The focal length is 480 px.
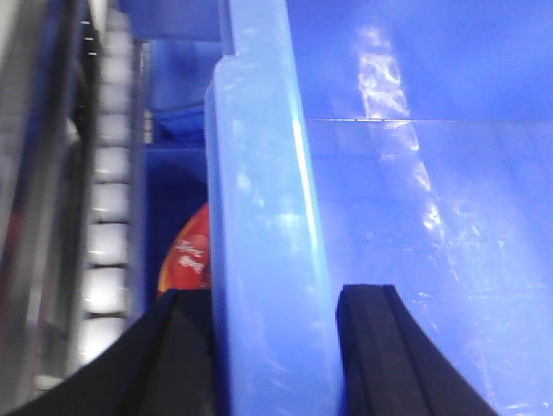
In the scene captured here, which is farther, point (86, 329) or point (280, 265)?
point (86, 329)

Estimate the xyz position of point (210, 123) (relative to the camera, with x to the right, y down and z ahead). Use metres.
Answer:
(-0.016, -0.021, 0.116)

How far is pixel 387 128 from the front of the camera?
329mm

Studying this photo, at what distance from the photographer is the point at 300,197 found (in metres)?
0.102

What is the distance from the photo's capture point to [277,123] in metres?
0.110

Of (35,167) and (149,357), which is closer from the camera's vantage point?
(149,357)

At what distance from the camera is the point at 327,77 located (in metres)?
0.300

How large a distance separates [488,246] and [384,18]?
6.18 inches

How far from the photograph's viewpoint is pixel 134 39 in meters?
0.478

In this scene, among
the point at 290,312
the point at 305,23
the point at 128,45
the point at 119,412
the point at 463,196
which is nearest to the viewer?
the point at 119,412

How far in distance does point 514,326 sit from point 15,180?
35.9 cm

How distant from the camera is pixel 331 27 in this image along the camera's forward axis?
0.260 meters

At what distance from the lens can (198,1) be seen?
38.0 cm

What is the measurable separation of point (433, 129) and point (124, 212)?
0.823ft

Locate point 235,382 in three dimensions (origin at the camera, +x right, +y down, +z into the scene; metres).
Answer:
(-0.007, 0.030, 0.084)

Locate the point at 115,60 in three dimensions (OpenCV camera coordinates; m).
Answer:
(-0.164, -0.150, 0.479)

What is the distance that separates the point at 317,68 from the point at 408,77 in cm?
6.2

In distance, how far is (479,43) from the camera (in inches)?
11.08

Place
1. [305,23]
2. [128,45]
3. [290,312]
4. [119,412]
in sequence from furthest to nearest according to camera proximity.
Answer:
[128,45] > [305,23] > [290,312] > [119,412]

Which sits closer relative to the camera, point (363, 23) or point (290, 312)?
point (290, 312)

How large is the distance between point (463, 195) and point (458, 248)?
39 millimetres

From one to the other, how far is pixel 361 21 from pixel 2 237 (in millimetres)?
279

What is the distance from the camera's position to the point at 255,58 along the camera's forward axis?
11.1 centimetres
